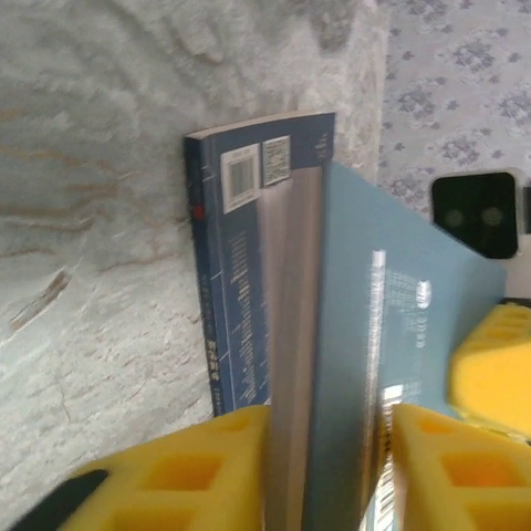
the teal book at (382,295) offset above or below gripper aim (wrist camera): 3 centimetres up
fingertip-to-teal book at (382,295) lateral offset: 1 centimetre to the right
